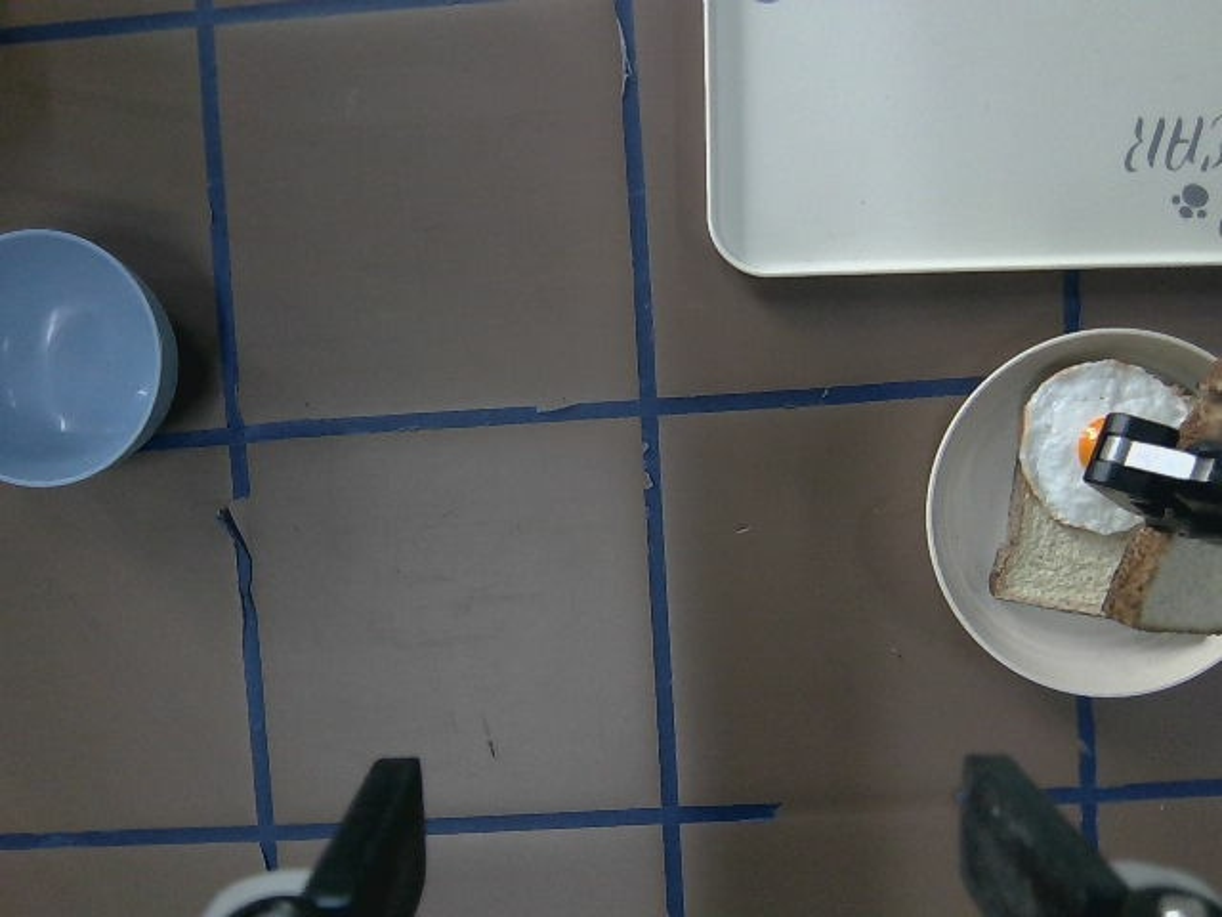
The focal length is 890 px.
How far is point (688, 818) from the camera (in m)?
0.518
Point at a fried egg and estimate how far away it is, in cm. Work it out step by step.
Pixel: (1066, 409)
Opposite edges: (1058, 520), (1127, 363)
Span in the image = sqrt((1127 - 1058)^2 + (520 - 363)^2) = 171 px
Real span: about 9.1 cm
Depth = focal length * real span / span in the image = 890 * 9.1 / 171 = 47.4 cm
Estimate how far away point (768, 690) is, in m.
0.513
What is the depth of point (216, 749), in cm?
52.7
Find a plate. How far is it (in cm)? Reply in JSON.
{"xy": [1075, 654], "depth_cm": 49.3}
